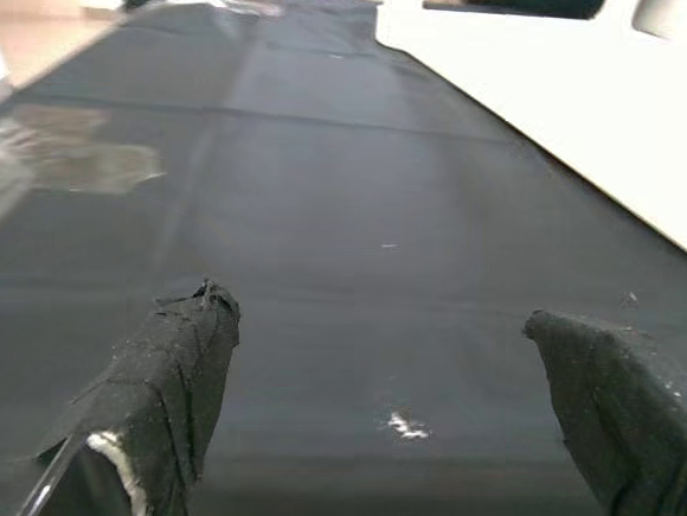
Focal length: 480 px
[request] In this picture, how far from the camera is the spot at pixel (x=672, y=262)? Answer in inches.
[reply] 11.6 in
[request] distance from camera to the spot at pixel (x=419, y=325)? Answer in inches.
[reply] 9.0 in
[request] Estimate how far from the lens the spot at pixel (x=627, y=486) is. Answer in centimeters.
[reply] 7.1 cm
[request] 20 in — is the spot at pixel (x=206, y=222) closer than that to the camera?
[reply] yep
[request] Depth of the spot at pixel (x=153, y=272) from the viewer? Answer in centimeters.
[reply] 23.9 cm
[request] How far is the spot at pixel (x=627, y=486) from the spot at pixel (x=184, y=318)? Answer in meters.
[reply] 0.075 m
